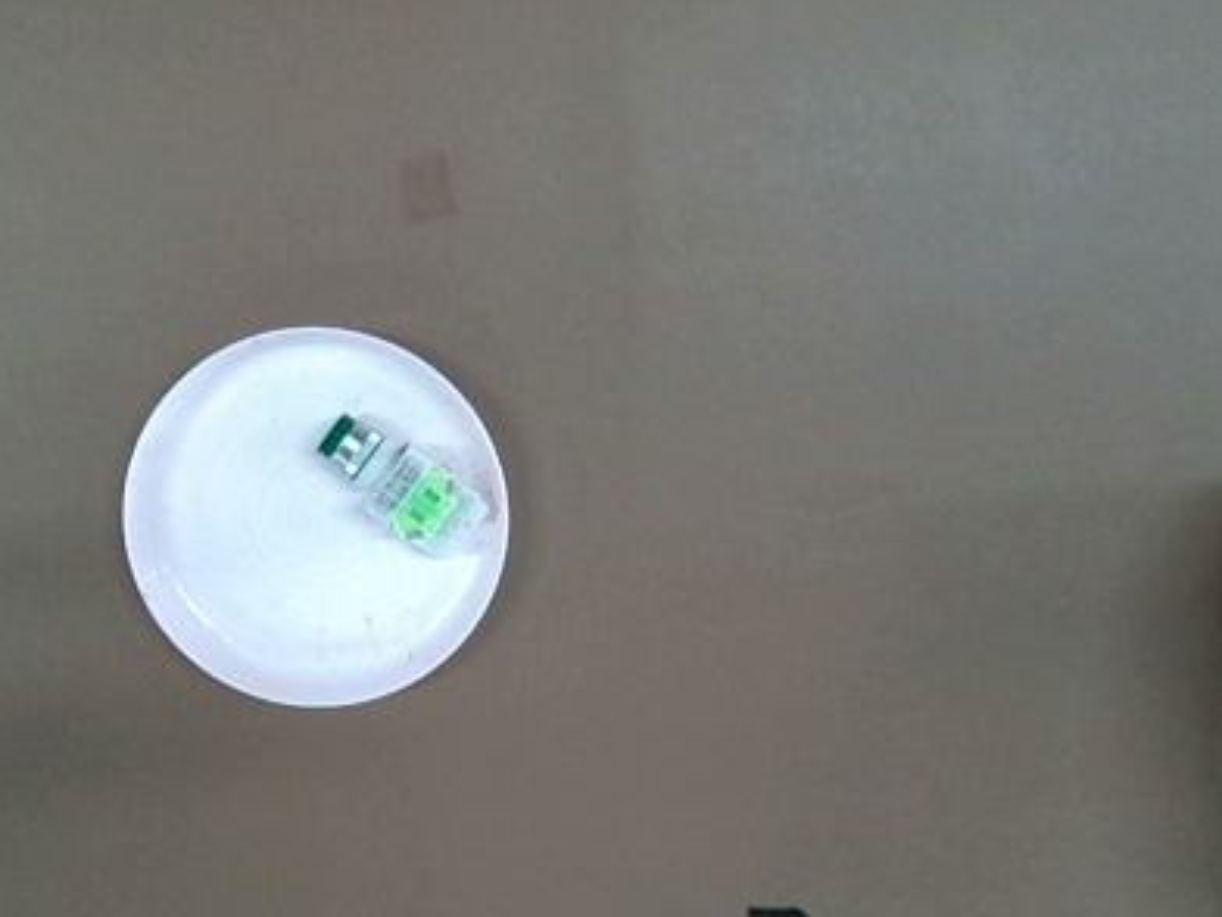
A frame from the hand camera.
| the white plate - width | 184mm |
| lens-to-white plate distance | 590mm |
